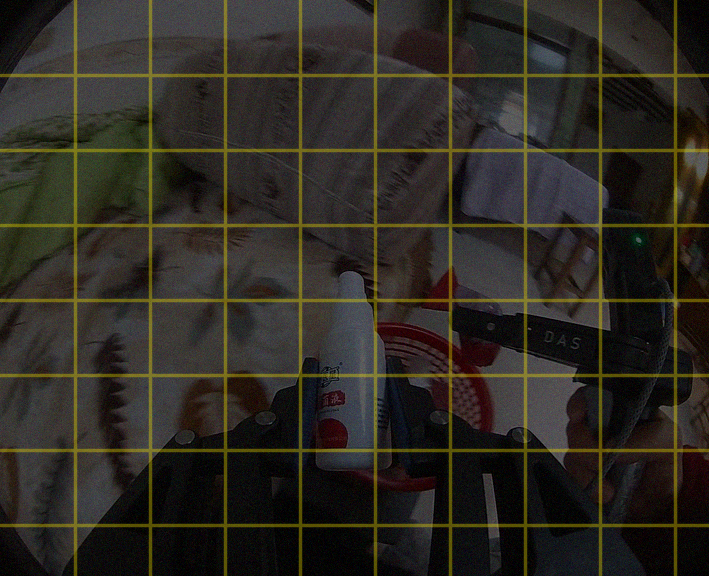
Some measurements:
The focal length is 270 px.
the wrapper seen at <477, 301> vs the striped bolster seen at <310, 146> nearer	The wrapper
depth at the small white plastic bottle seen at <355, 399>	0.10 m
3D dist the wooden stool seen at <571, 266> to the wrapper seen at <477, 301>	1.44 m
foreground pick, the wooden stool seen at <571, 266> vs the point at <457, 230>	The wooden stool seen at <571, 266>
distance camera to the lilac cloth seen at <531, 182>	1.34 m
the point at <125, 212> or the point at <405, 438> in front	The point at <405, 438>
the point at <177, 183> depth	0.60 m
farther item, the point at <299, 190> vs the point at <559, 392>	The point at <559, 392>
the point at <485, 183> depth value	1.50 m
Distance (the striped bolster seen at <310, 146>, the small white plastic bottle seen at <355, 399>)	0.41 m
